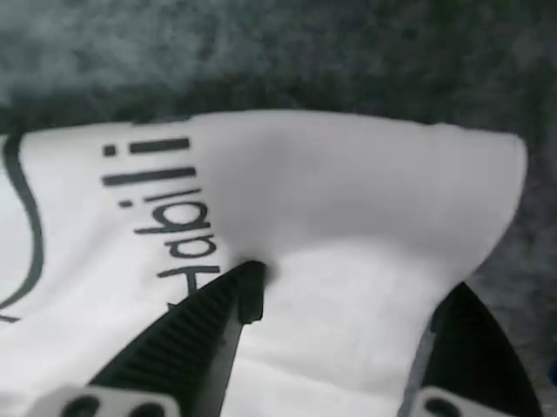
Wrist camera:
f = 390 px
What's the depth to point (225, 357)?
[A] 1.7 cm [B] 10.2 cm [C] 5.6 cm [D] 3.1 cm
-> B
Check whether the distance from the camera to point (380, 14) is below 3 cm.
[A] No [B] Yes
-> A
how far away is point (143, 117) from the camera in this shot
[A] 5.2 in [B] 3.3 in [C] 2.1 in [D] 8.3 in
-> B
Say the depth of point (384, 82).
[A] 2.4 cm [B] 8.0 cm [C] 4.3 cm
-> B
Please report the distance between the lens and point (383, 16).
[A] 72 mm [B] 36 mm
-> A
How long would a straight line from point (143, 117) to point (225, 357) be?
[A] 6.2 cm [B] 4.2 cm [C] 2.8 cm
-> A
